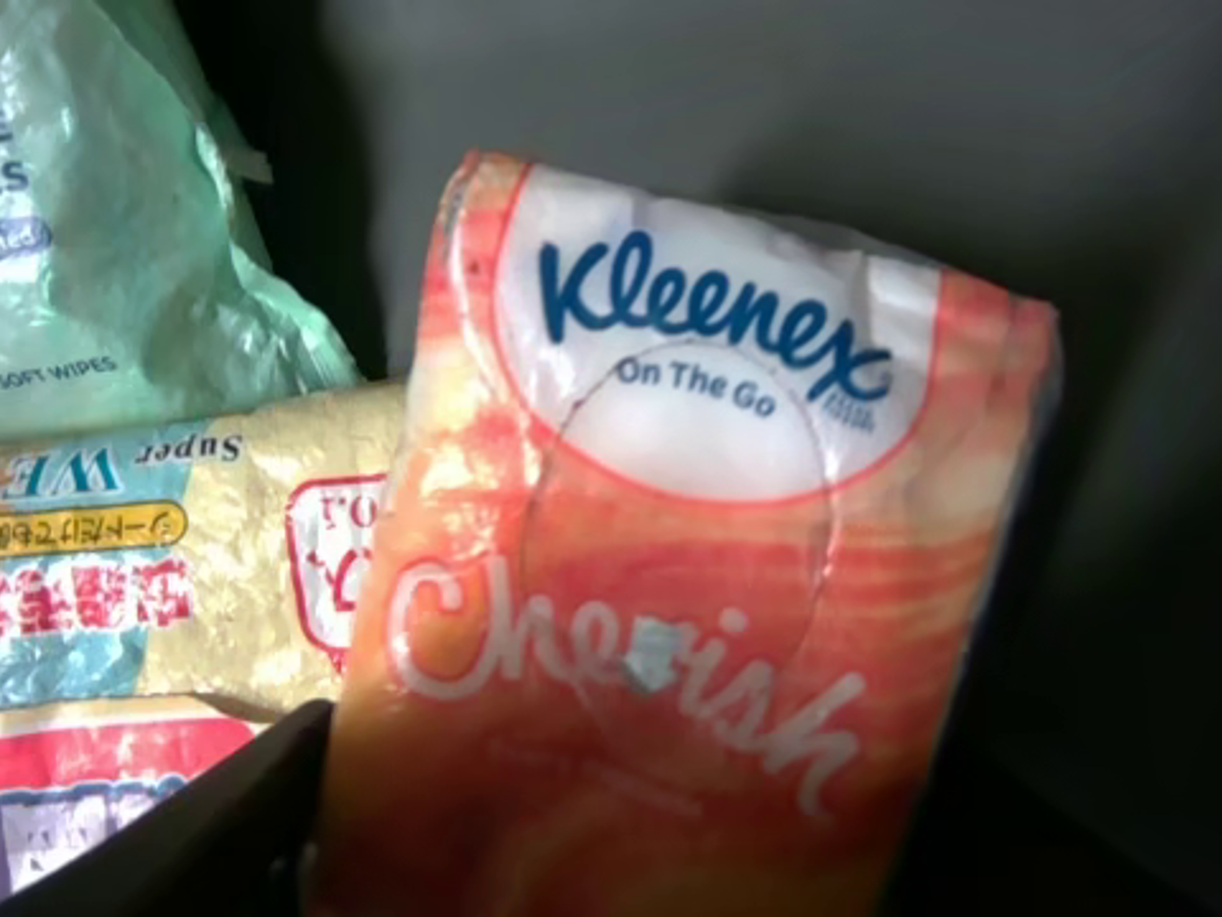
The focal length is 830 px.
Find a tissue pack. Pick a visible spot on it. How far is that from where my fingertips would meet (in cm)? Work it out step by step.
Where the fingertips would meet: at (600, 752), depth ≈ 9.5 cm
Tissue pack: at (675, 561), depth ≈ 6.5 cm
Forward = object depth - fingertip depth = 6.5 - 9.5 = -3.0 cm
Right of the fingertips ≈ 0.6 cm
Down from the fingertips ≈ -2.6 cm
Distance = √(forward² + right² + down²) = √((-3.0)² + 0.6² + (-2.6)²) = 4.0 cm
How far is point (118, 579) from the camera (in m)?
0.100
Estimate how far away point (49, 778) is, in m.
0.101
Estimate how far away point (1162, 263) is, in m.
0.105
